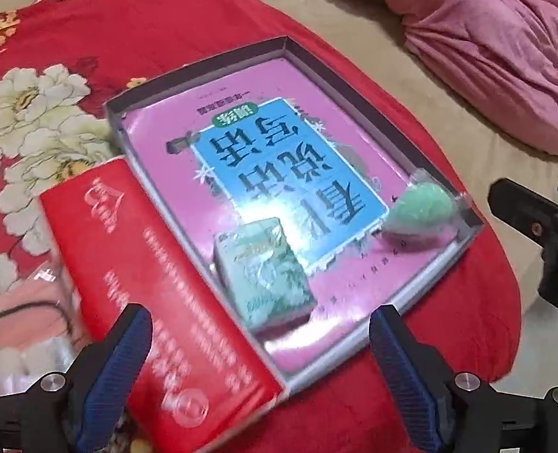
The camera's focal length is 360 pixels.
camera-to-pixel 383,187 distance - 325 millimeters
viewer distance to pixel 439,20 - 392 millimeters
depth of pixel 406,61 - 450 millimeters
